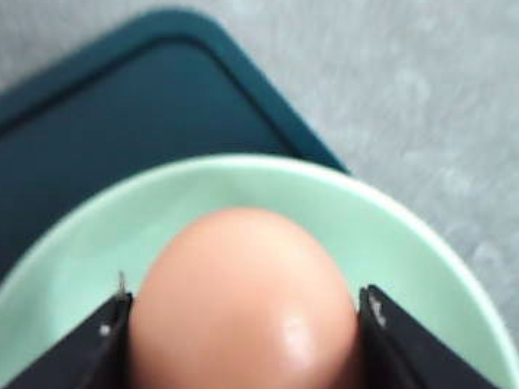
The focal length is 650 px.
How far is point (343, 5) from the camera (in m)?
0.28
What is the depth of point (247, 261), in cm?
10.3
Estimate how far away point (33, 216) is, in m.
0.23
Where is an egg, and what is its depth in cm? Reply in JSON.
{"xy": [247, 376], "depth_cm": 9.4}
